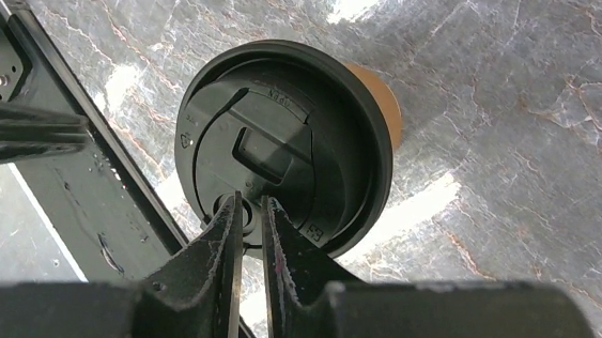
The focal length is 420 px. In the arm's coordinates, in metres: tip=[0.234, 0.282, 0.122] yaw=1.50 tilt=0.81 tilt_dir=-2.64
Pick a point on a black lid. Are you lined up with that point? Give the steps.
Black lid: pixel (277, 121)
Where the gripper would land, going straight down: (259, 202)
Error right in the image ≈ 0.009 m
Error up in the image ≈ 0.031 m
Image right, in the arm's axes = (cos(yaw), sin(yaw)) = (cos(1.50), sin(1.50)) = (0.071, 0.997)
Image up, in the arm's axes = (-sin(yaw), cos(yaw)) = (-0.997, 0.071)
Move = error right × image right + error up × image up = 0.009 × (0.071, 0.997) + 0.031 × (-0.997, 0.071) = (-0.030, 0.011) m
Target = tip + move = (0.234, 0.282) + (-0.030, 0.011) = (0.204, 0.293) m
Length of the move = √((-0.030)² + 0.011²) = 0.032 m
Lined up (within 0.02 m)? 0.032 ≥ 0.02, so no
